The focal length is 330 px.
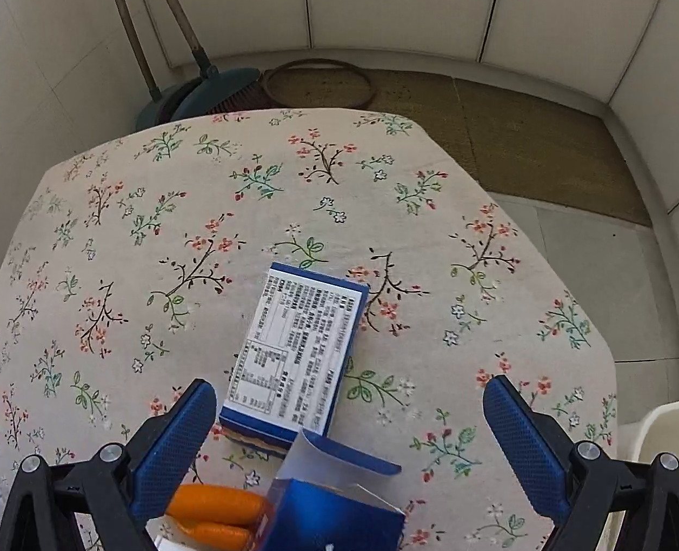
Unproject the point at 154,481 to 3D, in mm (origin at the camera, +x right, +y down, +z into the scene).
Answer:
(-47, 50, 62)

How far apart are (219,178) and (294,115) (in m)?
0.09

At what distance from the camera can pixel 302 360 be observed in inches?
6.46

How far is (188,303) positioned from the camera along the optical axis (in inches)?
7.78

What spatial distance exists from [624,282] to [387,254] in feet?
1.91

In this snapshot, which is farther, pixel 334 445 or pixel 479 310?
pixel 479 310

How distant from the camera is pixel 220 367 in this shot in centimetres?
18.4

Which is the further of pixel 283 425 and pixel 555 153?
pixel 555 153

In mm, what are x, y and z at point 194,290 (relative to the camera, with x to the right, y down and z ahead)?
(-93, 9, 201)

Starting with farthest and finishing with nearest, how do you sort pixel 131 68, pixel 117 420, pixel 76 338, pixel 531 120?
pixel 531 120, pixel 131 68, pixel 76 338, pixel 117 420

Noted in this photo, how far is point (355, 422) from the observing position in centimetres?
17.0

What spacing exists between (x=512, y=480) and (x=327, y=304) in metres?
0.15

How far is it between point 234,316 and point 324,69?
765 mm

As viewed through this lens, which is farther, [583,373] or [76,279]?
[76,279]

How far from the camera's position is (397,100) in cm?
67.6

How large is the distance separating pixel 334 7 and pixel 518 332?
732 mm

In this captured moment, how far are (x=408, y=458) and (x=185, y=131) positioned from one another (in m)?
0.30

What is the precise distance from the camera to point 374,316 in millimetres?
195

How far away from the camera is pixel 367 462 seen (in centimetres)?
14.3

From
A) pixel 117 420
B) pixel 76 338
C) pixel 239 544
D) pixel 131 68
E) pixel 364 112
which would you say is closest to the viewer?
pixel 239 544

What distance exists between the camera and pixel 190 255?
0.21 m

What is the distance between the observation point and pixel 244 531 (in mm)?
132

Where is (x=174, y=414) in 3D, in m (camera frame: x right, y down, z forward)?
(-0.049, 0.040, 0.083)
